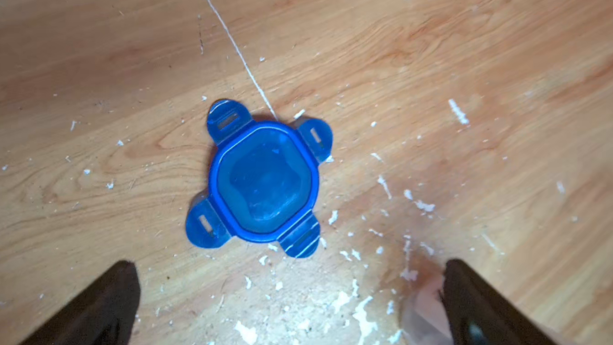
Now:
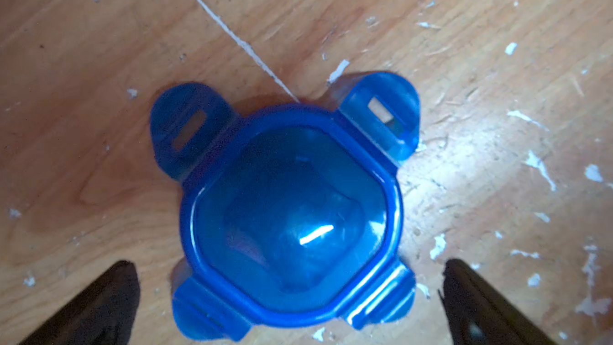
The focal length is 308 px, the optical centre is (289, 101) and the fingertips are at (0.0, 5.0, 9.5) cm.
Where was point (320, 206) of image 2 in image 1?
[280, 175]
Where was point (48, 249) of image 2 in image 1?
[129, 168]
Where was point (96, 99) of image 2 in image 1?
[185, 96]
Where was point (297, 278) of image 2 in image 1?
[261, 211]
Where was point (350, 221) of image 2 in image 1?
[293, 187]
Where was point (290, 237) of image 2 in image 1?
[263, 186]
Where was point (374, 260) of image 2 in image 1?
[301, 210]
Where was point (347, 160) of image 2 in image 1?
[297, 155]
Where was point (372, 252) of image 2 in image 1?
[301, 205]
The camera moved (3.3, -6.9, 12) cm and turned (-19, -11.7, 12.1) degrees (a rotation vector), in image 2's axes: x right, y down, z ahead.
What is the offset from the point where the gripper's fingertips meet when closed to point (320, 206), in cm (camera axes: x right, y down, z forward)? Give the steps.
Match in image 1: (280, 175)
Lens distortion: small
Corrected for the turn = (280, 175) rotated by (19, 11.7, -12.1) degrees = (348, 66)
Disparity in y = 66 − 206 = -140 px
Pixels from centre = 66 − 101 = -35 px
Depth = (focal length × move down − pixels from centre × move ahead) ÷ disparity = (308 × (-6.9) − (-35) × 12) ÷ (-140) = (-2125.2 − (-420)) ÷ (-140) = -1705.2 ÷ (-140) = 12.2 cm
Right of the camera ≈ 1.2 cm
Down from the camera ≈ 3.9 cm
From the fingertips = (right, down, depth) − fingertips = (1.2, 3.9, 12.2) − (0.0, 5.0, 9.5) = (1.2, -1.1, 2.7) cm
Between the fingers? no
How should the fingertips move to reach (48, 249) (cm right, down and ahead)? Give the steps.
Match in image 1: (129, 168)
Lens distortion: small
Corrected for the turn = (129, 168) rotated by (19, 11.7, -12.1) degrees = (211, 87)
Disparity in x = 211 − 48 = 163 px
Pixels from centre = 211 − 289 = -78 px
Depth = (focal length × move right − pixels from centre × move ahead) ÷ disparity = (308 × 3.3 − (-78) × 12) ÷ 163 = (1016.4 − (-936)) ÷ 163 = 1952.4 ÷ 163 = 12.0 cm
Right of the camera ≈ -9.5 cm
Down from the camera ≈ 5.4 cm
From the fingertips = (right, down, depth) − fingertips = (-9.5, 5.4, 12.0) − (0.0, 5.0, 9.5) = (-9.5, 0.4, 2.5) cm
Between the fingers? no
